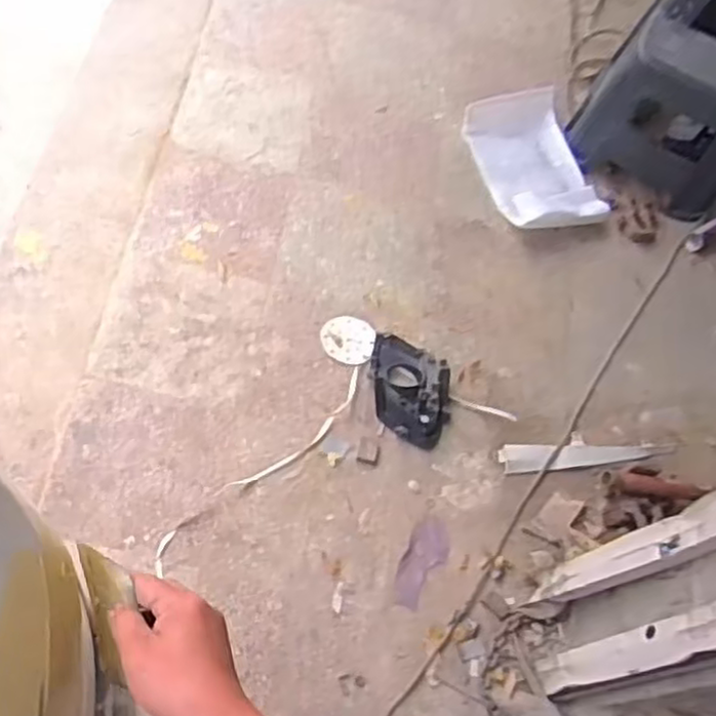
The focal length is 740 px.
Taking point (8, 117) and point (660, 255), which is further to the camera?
point (660, 255)

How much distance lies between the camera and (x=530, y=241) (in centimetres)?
227.8

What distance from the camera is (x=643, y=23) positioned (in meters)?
2.433

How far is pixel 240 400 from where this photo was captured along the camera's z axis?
5.747 feet

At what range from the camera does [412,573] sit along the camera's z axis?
1.645 m

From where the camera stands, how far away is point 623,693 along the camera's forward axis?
138.5cm

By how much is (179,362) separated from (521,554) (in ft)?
2.966

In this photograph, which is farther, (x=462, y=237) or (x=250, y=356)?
(x=462, y=237)

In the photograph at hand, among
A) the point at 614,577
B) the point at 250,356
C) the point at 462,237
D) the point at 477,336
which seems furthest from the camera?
the point at 462,237

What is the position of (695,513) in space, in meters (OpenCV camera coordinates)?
(0.534, 0.267, 1.324)

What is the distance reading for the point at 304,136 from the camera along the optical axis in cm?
230.6

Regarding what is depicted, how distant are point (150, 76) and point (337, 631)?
1.689 metres

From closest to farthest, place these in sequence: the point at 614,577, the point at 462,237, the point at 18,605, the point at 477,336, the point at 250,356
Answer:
the point at 18,605, the point at 614,577, the point at 250,356, the point at 477,336, the point at 462,237

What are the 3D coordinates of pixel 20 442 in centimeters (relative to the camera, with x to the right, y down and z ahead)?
(-76.2, 18.6, 154.6)

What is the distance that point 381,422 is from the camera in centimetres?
180.2

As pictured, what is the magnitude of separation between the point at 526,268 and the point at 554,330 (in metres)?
0.207

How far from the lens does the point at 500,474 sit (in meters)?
1.821

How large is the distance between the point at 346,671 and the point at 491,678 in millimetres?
302

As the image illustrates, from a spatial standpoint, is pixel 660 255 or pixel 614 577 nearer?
pixel 614 577

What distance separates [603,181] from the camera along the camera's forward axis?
243.0 cm

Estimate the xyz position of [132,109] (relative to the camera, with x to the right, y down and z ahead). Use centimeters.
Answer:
(-66.4, -70.6, 218.1)

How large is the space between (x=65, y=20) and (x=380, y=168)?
1.115 m

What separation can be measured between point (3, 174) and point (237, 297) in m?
0.765
